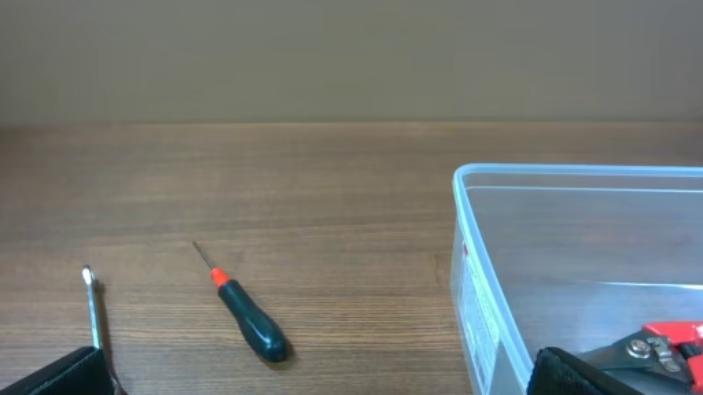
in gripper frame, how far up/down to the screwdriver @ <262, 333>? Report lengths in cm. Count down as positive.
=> 12.9
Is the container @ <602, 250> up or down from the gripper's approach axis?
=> down
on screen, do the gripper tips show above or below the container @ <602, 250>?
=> below
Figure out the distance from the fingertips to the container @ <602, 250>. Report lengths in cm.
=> 31.1
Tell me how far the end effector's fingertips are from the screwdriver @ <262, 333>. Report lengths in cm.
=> 20.7
